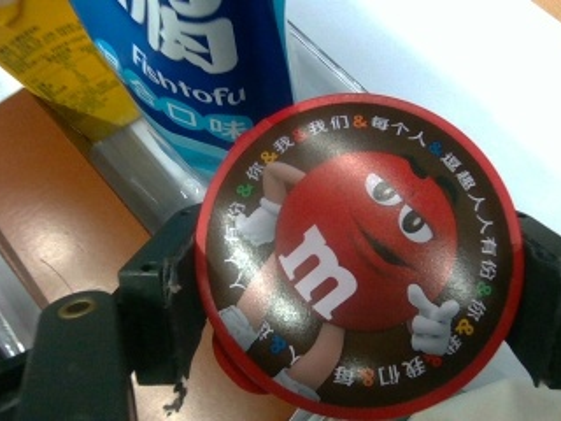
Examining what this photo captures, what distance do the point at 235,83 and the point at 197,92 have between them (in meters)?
0.01

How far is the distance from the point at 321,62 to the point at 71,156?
0.522 ft

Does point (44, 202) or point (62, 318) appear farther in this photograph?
point (44, 202)

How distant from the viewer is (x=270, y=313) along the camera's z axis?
77 millimetres

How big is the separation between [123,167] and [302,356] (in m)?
0.19

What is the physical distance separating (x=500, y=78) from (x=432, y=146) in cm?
20.7

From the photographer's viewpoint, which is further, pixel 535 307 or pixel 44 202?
pixel 44 202

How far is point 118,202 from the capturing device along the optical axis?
161 millimetres

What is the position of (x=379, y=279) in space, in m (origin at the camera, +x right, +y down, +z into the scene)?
(0.020, 0.014, 0.076)

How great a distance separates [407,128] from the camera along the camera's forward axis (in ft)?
0.26

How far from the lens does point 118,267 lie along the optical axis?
152mm

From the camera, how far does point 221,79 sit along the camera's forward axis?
0.321 ft

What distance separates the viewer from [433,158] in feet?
0.26

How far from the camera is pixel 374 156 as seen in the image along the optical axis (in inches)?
3.12

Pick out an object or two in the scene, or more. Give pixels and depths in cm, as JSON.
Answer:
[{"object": "round candy tin", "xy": [358, 249], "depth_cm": 7.7}]

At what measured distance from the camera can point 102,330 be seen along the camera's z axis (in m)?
0.06

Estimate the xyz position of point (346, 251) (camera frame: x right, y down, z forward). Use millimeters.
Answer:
(14, 8, 77)

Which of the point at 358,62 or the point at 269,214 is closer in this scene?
the point at 269,214
